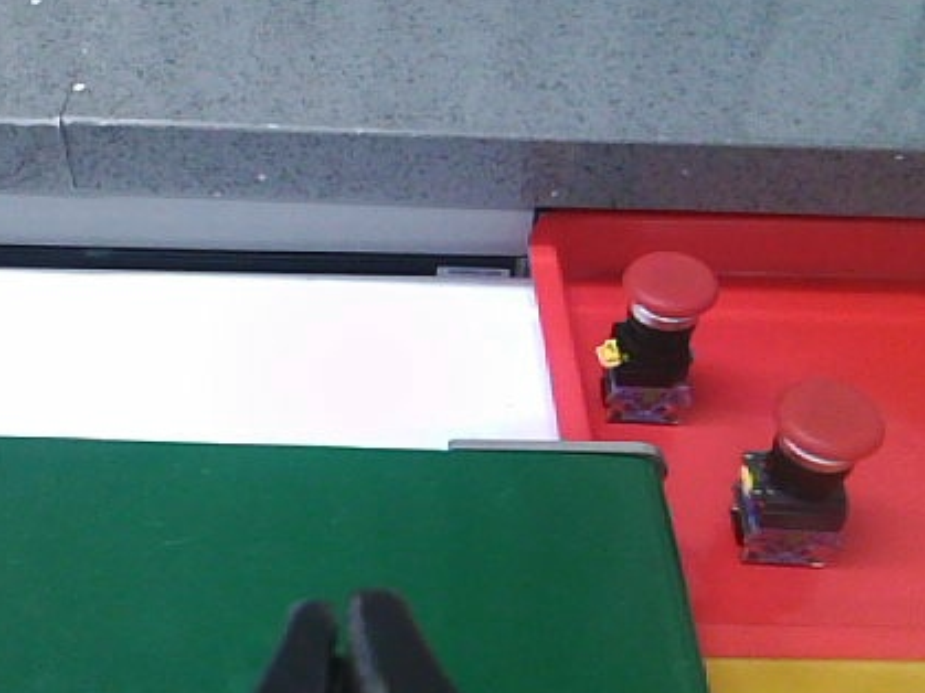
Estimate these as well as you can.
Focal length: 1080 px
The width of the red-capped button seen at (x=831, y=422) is 3.4cm.
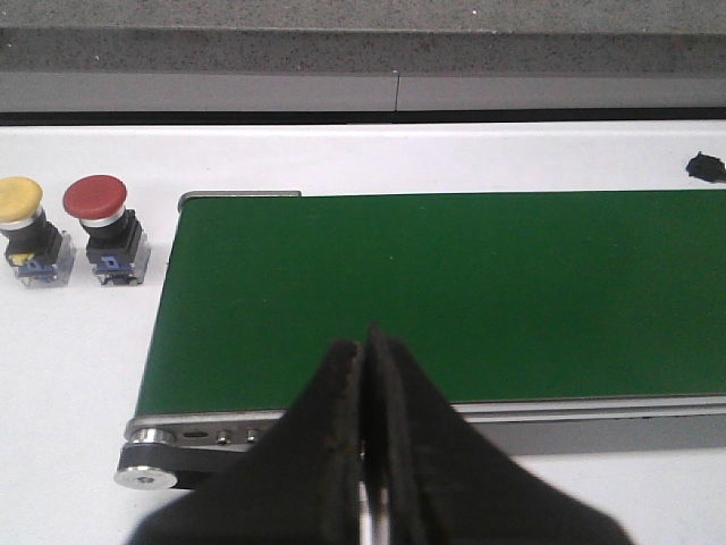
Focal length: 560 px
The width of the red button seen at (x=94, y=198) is 3.7cm.
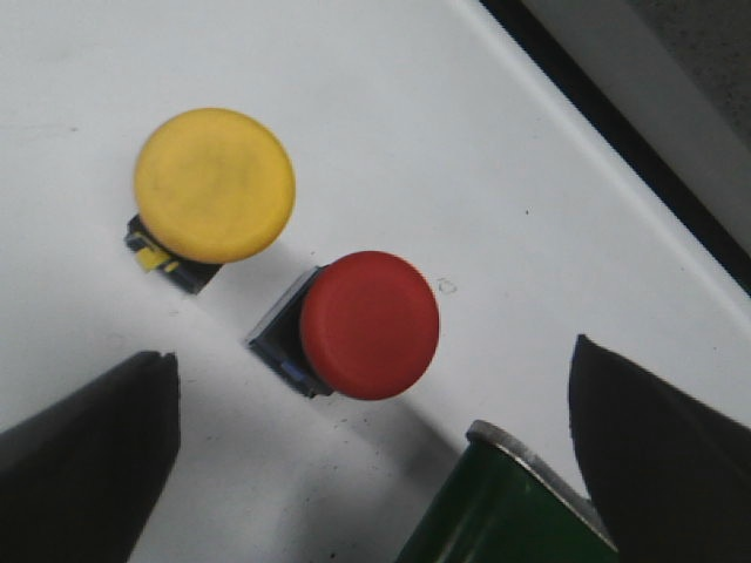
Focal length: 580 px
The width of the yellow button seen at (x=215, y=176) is 3.7cm.
